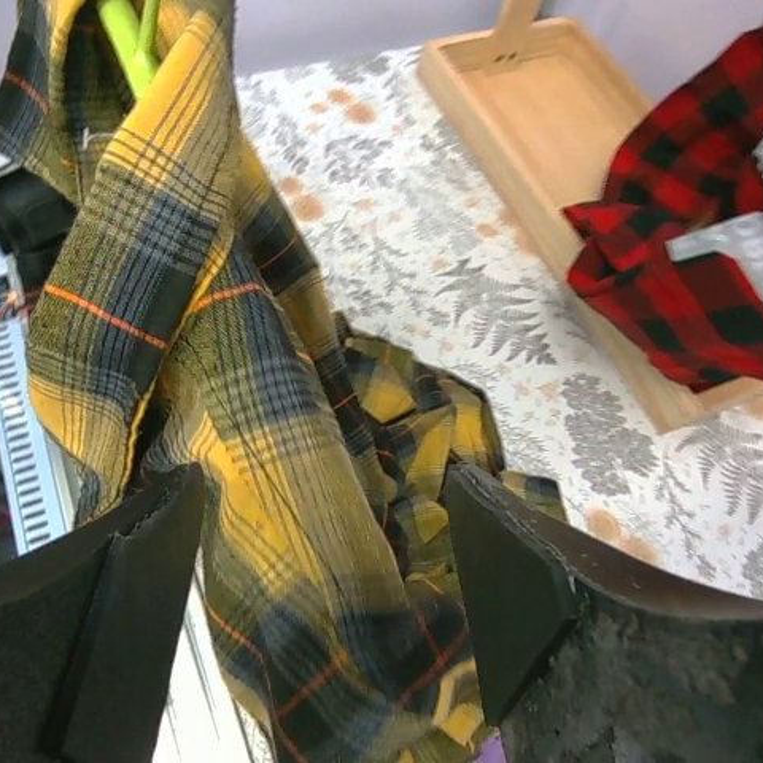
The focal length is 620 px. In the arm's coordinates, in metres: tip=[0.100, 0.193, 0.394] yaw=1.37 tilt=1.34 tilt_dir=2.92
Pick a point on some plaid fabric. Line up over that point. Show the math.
Plaid fabric: at (747, 226)
Spot straight below the gripper: (320, 490)
Offset right in the picture ≈ 0.263 m
Offset up in the picture ≈ 0.205 m
Picture right, in the arm's axes = (cos(yaw), sin(yaw)) = (cos(1.37), sin(1.37)) = (0.199, 0.980)
Picture up, in the arm's axes = (-sin(yaw), cos(yaw)) = (-0.980, 0.199)
Move = offset right × picture right + offset up × picture up = 0.263 × (0.199, 0.980) + 0.205 × (-0.980, 0.199) = (-0.149, 0.299) m
New position = tip + move = (0.100, 0.193) + (-0.149, 0.299) = (-0.049, 0.492) m
Distance to move = √((-0.149)² + 0.299²) = 0.334 m
Lined up to begin with (within 0.02 m)? 0.334 ≥ 0.02, so no
